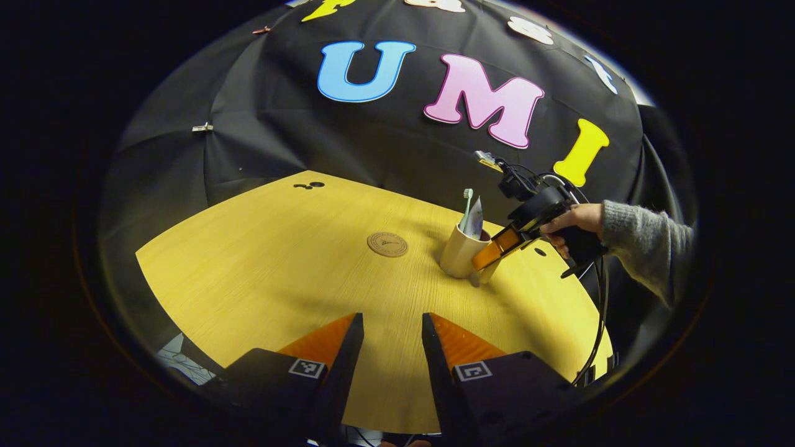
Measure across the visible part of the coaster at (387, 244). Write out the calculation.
Real size: about 9.1 cm
Edges: (367, 244), (407, 244)
Size in the image = 407 - 367 = 40 px
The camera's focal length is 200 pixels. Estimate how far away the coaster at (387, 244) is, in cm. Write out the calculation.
Depth = focal length * real size / size in the image = 200 * 9.1 / 40 = 45.5 cm
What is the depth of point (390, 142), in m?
0.620
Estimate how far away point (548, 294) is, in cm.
38.7
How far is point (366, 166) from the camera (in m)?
0.712
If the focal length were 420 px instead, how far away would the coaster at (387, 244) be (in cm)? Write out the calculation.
Depth = focal length * real size / size in the image = 420 * 9.1 / 40 = 95.5 cm
